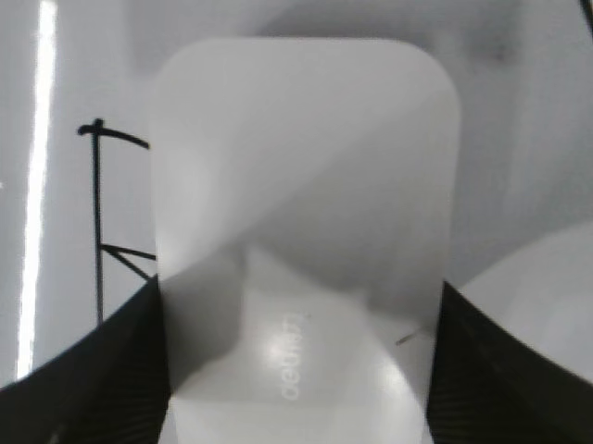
Relative to the camera, is the spot at <518, 273> farther off than the eraser at pixel <306, 213>?
1: Yes
2: No
-> 1
I want to know how far the spot at <17, 251> is from the camera.
1: 14.2cm
2: 23.7cm
-> 1
From where this photo was taken, how far away is the spot at <423, 267>?
1: 9.3cm
2: 5.7cm
3: 14.9cm
-> 1
which one closer to camera, the spot at <5, 204> or the spot at <214, 232>?
1: the spot at <5, 204>
2: the spot at <214, 232>
-> 2
